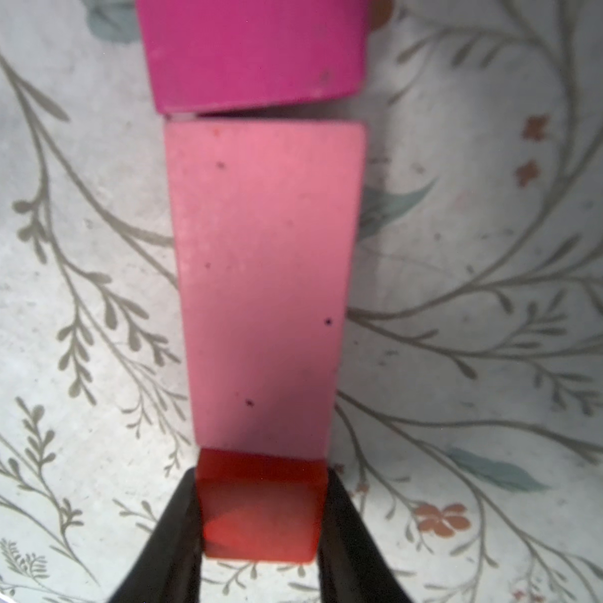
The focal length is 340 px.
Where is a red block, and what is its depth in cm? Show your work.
Location: (260, 516)
Opposite edges: (199, 502), (321, 515)
Size in the image = sqrt((321 - 199)^2 + (515 - 502)^2) = 123 px
Physical size: about 2.9 cm
Depth = focal length * physical size / size in the image = 340 * 2.9 / 123 = 8.0 cm
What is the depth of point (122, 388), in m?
0.09
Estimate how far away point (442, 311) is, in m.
0.07
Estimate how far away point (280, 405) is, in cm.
6.7
